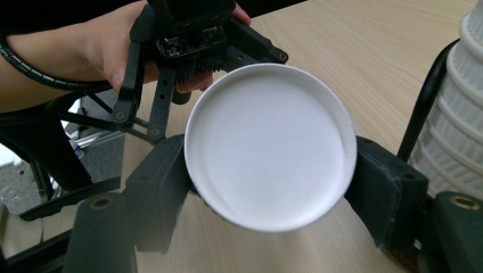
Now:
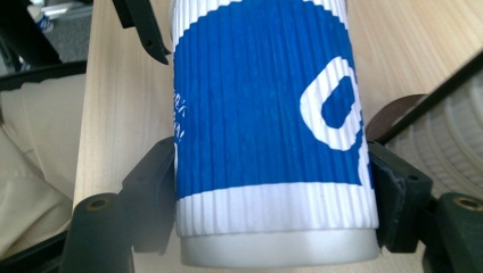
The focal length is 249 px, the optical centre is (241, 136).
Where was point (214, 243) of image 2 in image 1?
out of view
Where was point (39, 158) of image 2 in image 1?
out of view
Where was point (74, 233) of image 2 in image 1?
on the gripper
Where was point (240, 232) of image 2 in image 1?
out of view
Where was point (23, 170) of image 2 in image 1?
out of view
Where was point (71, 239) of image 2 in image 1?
on the gripper
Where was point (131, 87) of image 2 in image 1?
hidden
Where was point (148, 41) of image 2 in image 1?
moved
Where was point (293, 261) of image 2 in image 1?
out of view
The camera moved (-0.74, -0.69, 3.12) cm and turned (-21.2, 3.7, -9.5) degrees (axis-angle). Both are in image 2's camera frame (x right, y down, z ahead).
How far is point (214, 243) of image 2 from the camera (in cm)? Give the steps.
Same point in image 1: out of view, so can't triangulate
Depth ≈ 6.0 cm
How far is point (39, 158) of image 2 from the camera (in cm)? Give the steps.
Same point in image 1: out of view, so can't triangulate
Depth ≈ 29.3 cm
